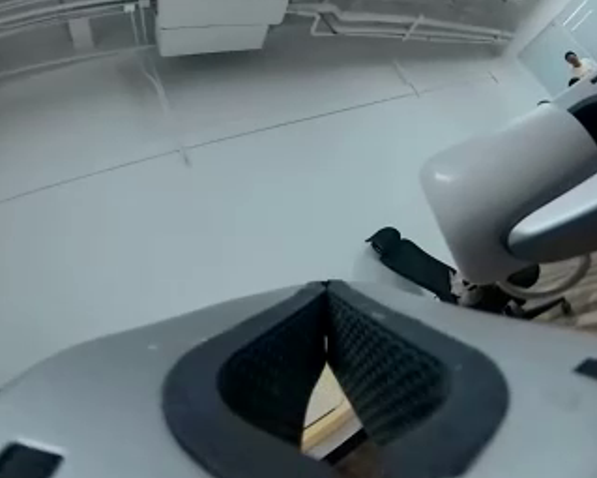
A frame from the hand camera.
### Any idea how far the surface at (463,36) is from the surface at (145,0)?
Approx. 3.89 m.

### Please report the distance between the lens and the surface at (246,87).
Approx. 1.98 m.

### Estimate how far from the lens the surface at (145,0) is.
Approx. 1.32 m.

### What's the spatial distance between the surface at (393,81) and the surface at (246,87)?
Approx. 1.61 m.

